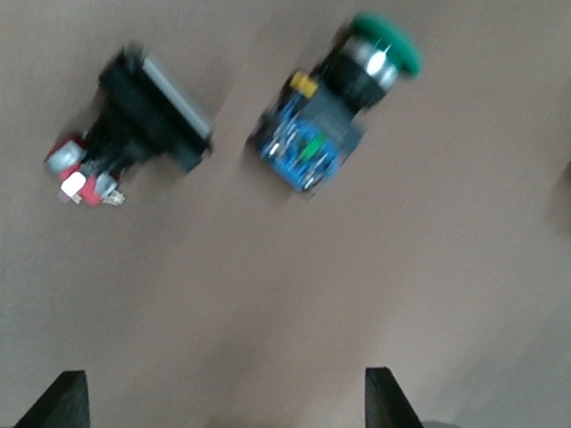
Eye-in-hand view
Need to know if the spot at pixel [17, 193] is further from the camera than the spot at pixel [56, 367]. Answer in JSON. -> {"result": false}
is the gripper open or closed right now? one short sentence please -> the gripper is open.
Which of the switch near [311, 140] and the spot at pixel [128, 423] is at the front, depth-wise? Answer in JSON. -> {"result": "switch near [311, 140]"}
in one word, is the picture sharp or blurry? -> blurry
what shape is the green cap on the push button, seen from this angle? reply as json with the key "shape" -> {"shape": "round"}
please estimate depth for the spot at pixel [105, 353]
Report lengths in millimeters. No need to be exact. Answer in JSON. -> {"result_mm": 238}
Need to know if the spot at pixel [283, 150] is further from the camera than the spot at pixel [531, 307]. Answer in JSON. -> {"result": false}
